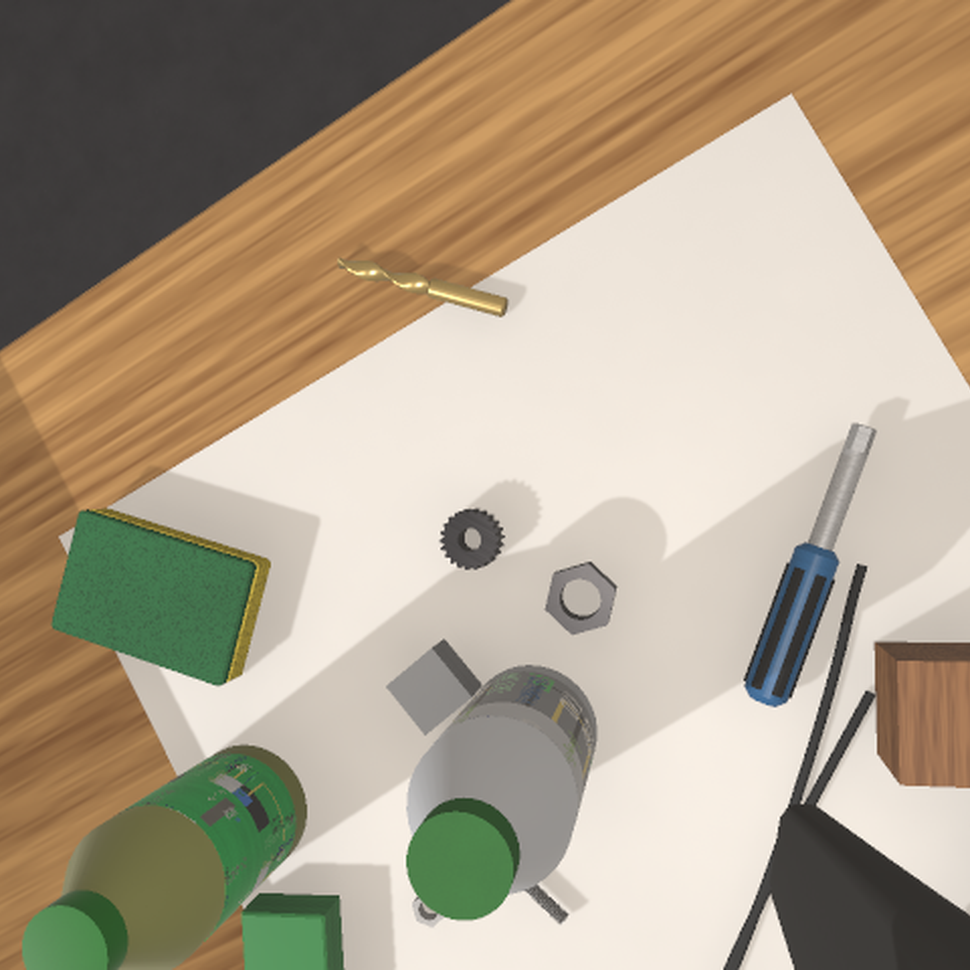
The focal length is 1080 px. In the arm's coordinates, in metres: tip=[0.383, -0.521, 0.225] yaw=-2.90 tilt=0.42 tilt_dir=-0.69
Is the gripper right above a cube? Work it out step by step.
Cube: pixel (435, 686)
Going straight down, the gripper lands at: (579, 586)
Error right in the image ≈ -0.055 m
Error up in the image ≈ -0.039 m
Image right, in the arm's axes = (cos(yaw), sin(yaw)) = (cos(-2.90), sin(-2.90)) = (-0.971, -0.239)
Image up, in the arm's axes = (-sin(yaw), cos(yaw)) = (0.239, -0.971)
Move = error right × image right + error up × image up = -0.055 × (-0.971, -0.239) + (-0.039) × (0.239, -0.971) = (0.044, 0.051) m
Target = tip + move = (0.383, -0.521) + (0.044, 0.051) = (0.427, -0.470) m
Distance to move = √(0.044² + 0.051²) = 0.067 m
Lined up (within 0.02 m)? 0.067 ≥ 0.02, so no
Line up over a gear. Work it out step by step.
Gear: pixel (461, 548)
Going straight down, the gripper lands at: (579, 586)
Error right in the image ≈ -0.048 m
Error up in the image ≈ 0.016 m
Image right, in the arm's axes = (cos(yaw), sin(yaw)) = (cos(-2.90), sin(-2.90)) = (-0.971, -0.239)
Image up, in the arm's axes = (-sin(yaw), cos(yaw)) = (0.239, -0.971)
Move = error right × image right + error up × image up = -0.048 × (-0.971, -0.239) + 0.016 × (0.239, -0.971) = (0.050, -0.004) m
Target = tip + move = (0.383, -0.521) + (0.050, -0.004) = (0.433, -0.525) m
Distance to move = √(0.050² + (-0.004)²) = 0.050 m
Lined up before the move (within 0.02 m)? 0.050 ≥ 0.02, so no
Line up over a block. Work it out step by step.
Block: pixel (956, 716)
Going straight down, the gripper lands at: (579, 586)
Error right in the image ≈ 0.134 m
Error up in the image ≈ -0.035 m
Image right, in the arm's axes = (cos(yaw), sin(yaw)) = (cos(-2.90), sin(-2.90)) = (-0.971, -0.239)
Image up, in the arm's axes = (-sin(yaw), cos(yaw)) = (0.239, -0.971)
Move = error right × image right + error up × image up = 0.134 × (-0.971, -0.239) + (-0.035) × (0.239, -0.971) = (-0.138, 0.002) m
Target = tip + move = (0.383, -0.521) + (-0.138, 0.002) = (0.245, -0.519) m
Distance to move = √((-0.138)² + 0.002²) = 0.138 m
Lined up before the move (within 0.02 m)? 0.138 ≥ 0.02, so no
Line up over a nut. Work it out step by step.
Nut: pixel (572, 619)
Going straight down, the gripper lands at: (579, 586)
Error right in the image ≈ -0.002 m
Error up in the image ≈ -0.011 m
Image right, in the arm's axes = (cos(yaw), sin(yaw)) = (cos(-2.90), sin(-2.90)) = (-0.971, -0.239)
Image up, in the arm's axes = (-sin(yaw), cos(yaw)) = (0.239, -0.971)
Move = error right × image right + error up × image up = -0.002 × (-0.971, -0.239) + (-0.011) × (0.239, -0.971) = (-0.001, 0.011) m
Target = tip + move = (0.383, -0.521) + (-0.001, 0.011) = (0.382, -0.510) m
Distance to move = √((-0.001)² + 0.011²) = 0.011 m
Lined up before the move (within 0.02 m)? 0.011 < 0.02, so yes
